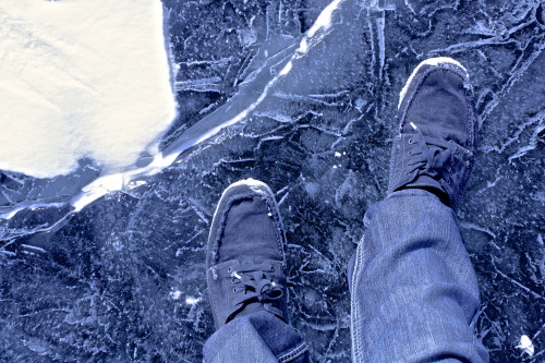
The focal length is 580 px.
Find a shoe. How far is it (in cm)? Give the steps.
Position in the image: (435, 131)
Endpoints: (430, 191), (441, 58)
Apparent span = √((441 - 430)² + (191 - 58)²) = 133 px
Actual span ≈ 18.4 cm
Depth = focal length · actual span / apparent span = 580 · 18.4 / 133 = 80.2 cm
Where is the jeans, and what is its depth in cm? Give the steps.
Position in the image: (385, 295)
Endpoints: (206, 361), (468, 261)
Apparent span = √((468 - 206)² + (361 - 261)²) = 280 px
Actual span ≈ 34.5 cm
Depth = focal length · actual span / apparent span = 580 · 34.5 / 280 = 71.5 cm
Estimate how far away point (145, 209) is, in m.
0.823
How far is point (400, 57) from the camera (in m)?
0.824
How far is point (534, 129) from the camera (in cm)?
81.9
